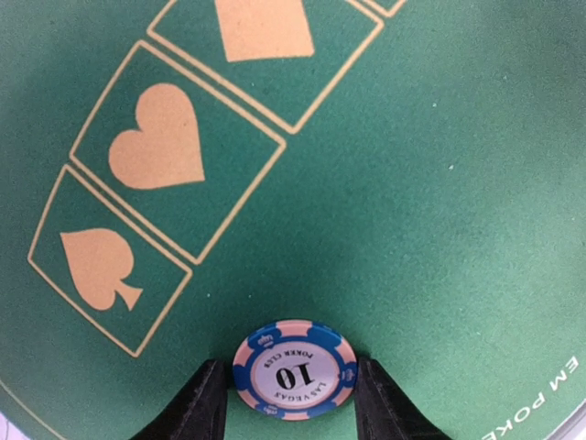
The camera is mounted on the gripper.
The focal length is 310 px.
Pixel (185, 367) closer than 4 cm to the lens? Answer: no
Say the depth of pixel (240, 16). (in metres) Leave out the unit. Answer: 0.075
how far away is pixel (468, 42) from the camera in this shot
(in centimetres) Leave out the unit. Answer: 7.5
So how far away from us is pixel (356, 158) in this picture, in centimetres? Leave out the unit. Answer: 8.2
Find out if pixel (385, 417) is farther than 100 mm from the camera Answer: no
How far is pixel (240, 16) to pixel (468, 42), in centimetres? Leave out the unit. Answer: 6.9
